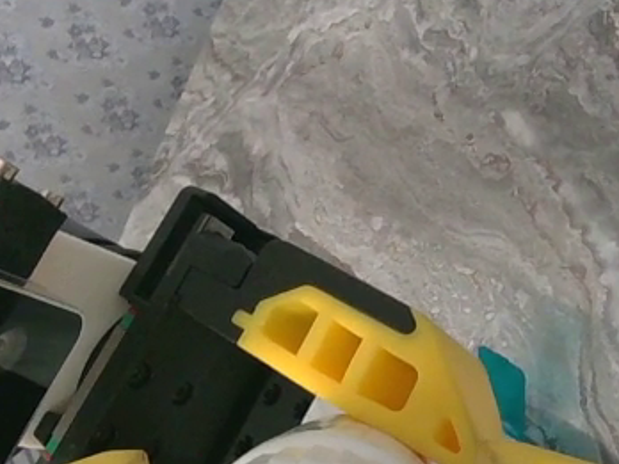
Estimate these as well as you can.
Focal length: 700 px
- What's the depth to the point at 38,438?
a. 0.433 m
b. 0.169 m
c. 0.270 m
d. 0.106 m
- b
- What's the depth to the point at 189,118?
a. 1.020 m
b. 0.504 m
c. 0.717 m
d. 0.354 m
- c
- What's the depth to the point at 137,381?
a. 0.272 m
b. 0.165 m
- b
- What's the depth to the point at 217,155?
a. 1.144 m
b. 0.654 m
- b
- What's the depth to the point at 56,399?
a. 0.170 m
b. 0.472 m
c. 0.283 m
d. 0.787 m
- a
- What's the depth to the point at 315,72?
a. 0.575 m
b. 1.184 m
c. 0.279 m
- a
